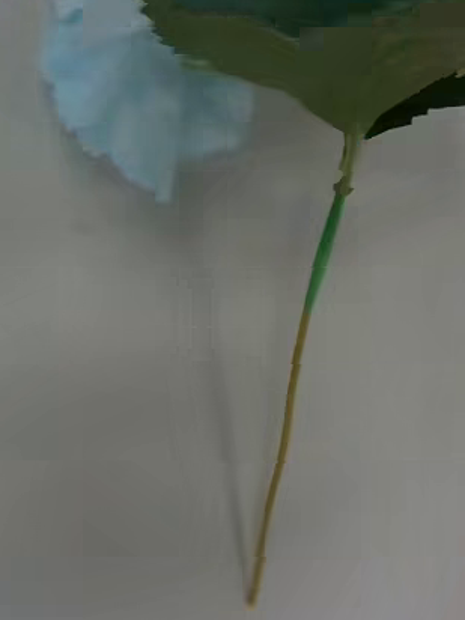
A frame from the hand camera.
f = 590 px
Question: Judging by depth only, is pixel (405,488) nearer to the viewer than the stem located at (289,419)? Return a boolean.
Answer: False

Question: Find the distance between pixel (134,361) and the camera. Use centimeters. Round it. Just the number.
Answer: 20

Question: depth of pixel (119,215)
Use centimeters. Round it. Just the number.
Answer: 19

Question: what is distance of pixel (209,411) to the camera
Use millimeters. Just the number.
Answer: 223

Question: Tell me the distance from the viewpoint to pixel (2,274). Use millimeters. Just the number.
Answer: 177

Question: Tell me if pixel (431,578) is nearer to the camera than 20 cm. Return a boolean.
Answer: False

